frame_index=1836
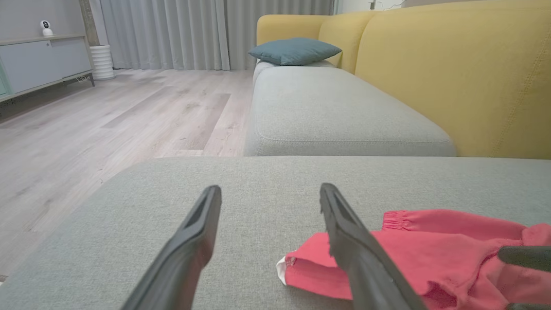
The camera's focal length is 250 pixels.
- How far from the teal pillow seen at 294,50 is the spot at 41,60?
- Roughly 6.6 feet
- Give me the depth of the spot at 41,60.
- Roughly 6.3 feet
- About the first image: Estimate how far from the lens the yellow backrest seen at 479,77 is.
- Roughly 2.1 feet
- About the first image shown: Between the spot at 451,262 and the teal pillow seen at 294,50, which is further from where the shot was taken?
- The teal pillow seen at 294,50
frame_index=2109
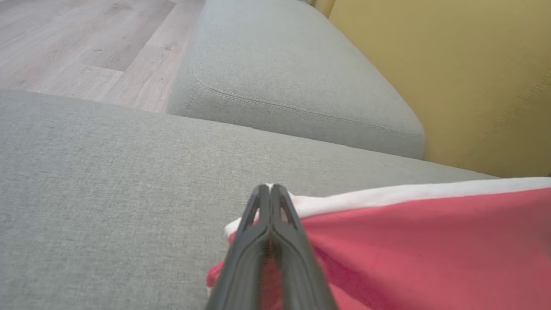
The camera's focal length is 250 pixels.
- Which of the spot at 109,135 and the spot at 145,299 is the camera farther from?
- The spot at 109,135
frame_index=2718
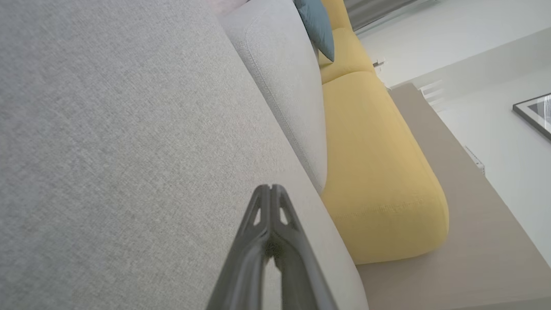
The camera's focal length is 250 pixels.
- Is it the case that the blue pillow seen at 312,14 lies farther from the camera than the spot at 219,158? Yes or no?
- Yes
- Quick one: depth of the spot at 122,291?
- Roughly 0.4 feet
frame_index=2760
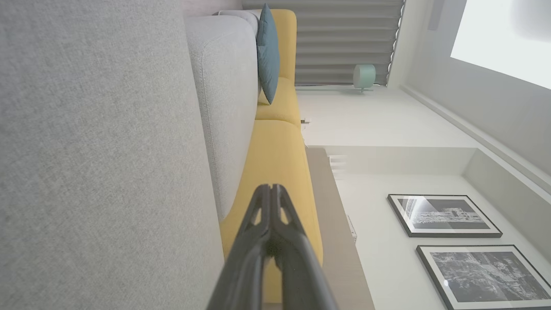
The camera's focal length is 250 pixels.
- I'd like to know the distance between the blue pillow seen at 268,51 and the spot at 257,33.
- Roughly 0.4 feet
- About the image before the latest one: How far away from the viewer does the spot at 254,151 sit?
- Roughly 1.0 feet
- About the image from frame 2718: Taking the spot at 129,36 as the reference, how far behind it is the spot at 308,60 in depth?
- Roughly 3.2 feet
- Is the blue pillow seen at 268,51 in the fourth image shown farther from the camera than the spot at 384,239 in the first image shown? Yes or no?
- Yes
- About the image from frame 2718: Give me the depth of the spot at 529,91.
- Roughly 5.2 feet
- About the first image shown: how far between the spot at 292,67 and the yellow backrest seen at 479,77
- Roughly 3.2 feet
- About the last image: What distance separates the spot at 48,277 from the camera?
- Roughly 0.4 feet
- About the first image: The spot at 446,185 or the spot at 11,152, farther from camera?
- The spot at 11,152
